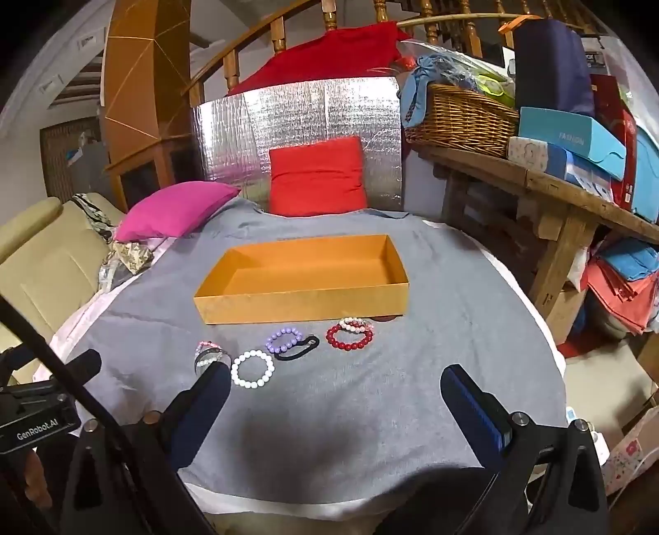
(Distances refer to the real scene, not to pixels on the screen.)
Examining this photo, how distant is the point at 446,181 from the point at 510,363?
1.057m

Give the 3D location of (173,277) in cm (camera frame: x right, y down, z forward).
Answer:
(-43.6, -3.5, 59.2)

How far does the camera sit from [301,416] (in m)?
0.277

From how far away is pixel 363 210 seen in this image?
0.899 m

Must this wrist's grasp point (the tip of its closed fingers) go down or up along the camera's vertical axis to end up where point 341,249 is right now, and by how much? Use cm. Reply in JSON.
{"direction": "up", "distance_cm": 12.8}

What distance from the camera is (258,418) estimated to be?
0.275 meters

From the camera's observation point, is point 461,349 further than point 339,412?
Yes

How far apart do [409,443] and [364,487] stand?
72 millimetres

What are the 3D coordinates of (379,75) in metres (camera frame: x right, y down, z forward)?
(0.204, -0.948, 0.801)

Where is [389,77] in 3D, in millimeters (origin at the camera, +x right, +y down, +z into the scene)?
(245, -942, 806)

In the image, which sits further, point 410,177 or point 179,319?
point 410,177

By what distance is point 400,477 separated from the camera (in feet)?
0.715

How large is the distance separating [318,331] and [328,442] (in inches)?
7.09

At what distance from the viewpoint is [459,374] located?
0.301ft

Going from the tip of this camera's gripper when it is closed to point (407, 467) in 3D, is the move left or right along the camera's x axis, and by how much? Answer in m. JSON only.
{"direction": "right", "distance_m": 0.081}

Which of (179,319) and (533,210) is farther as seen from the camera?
(533,210)

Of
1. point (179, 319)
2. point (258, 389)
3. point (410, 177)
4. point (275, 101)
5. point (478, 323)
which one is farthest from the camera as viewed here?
point (410, 177)

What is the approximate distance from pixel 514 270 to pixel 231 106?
4.581 ft

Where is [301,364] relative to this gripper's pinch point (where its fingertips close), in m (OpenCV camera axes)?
(-0.046, 0.067, 0.214)

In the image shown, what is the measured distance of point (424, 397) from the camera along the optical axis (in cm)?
28.5

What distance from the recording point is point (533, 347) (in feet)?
1.062

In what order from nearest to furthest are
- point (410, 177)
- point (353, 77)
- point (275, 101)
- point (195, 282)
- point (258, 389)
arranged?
point (258, 389) < point (195, 282) < point (353, 77) < point (275, 101) < point (410, 177)

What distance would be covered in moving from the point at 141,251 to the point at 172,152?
544 millimetres

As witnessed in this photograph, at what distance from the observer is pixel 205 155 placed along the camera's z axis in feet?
3.359

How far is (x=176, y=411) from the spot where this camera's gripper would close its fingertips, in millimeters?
83

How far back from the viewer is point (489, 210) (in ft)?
2.714

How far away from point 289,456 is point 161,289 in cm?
53.4
